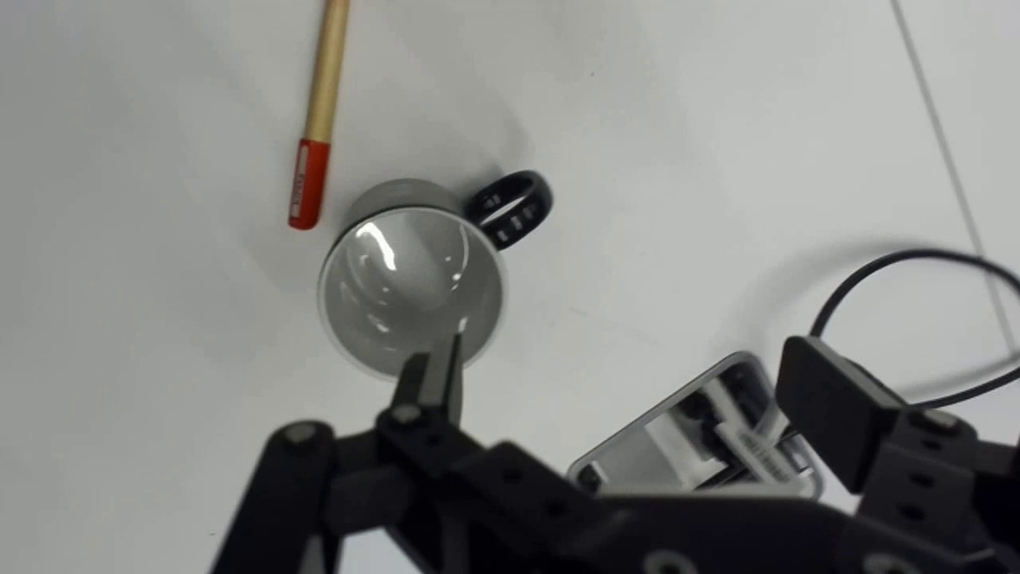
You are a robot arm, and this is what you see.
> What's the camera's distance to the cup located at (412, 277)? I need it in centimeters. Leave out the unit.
33.8
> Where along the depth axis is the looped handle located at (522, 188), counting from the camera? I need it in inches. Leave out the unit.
11.7
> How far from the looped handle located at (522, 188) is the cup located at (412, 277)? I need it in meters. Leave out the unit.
0.087
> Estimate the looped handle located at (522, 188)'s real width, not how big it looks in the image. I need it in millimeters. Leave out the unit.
41
